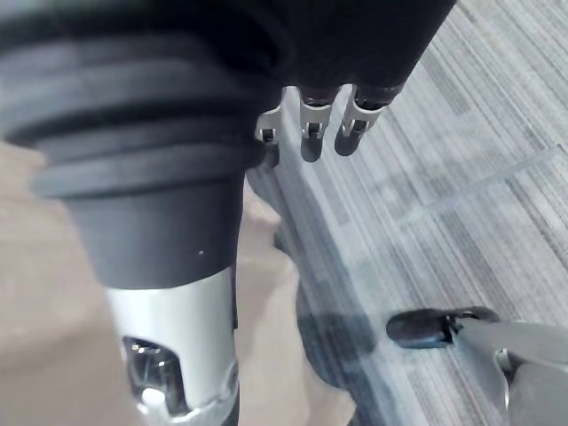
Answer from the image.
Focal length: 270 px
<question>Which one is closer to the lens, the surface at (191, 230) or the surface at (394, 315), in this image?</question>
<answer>The surface at (191, 230).</answer>
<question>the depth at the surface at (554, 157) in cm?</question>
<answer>Approx. 49 cm.</answer>
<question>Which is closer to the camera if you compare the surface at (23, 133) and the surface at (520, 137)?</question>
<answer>The surface at (23, 133).</answer>
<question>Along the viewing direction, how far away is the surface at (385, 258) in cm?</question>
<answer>Approx. 57 cm.</answer>
